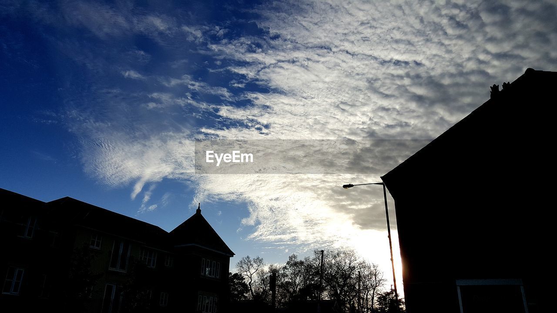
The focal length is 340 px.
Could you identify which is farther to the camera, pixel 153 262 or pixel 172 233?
pixel 172 233

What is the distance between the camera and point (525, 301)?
12.3 metres

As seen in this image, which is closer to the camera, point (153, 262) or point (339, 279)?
point (153, 262)

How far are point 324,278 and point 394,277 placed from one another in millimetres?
61191

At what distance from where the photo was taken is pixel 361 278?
74375mm

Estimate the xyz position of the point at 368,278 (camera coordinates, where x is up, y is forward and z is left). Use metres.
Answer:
(-28.10, 78.19, -20.71)

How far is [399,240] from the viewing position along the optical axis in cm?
1659

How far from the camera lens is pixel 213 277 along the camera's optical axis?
138ft

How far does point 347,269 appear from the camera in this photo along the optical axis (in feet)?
251

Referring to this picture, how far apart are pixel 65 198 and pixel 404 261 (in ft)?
103

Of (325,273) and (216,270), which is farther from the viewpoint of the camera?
(325,273)

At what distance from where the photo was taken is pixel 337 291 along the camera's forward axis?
74.6 metres

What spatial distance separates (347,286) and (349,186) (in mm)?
59079

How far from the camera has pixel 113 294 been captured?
30781 millimetres

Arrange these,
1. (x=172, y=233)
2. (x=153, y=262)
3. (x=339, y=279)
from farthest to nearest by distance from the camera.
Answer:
1. (x=339, y=279)
2. (x=172, y=233)
3. (x=153, y=262)

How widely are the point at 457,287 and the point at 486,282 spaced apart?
1110mm

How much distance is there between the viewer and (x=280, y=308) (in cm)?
7656

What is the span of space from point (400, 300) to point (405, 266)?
45.0 m

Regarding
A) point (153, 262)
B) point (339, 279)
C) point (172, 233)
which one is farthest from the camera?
point (339, 279)

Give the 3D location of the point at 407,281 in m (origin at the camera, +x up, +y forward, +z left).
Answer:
(-5.75, 15.67, -5.93)

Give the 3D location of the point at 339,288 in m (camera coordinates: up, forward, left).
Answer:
(-28.89, 74.81, -13.32)

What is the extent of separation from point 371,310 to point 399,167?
61640mm

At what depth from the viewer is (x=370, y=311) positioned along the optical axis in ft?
245
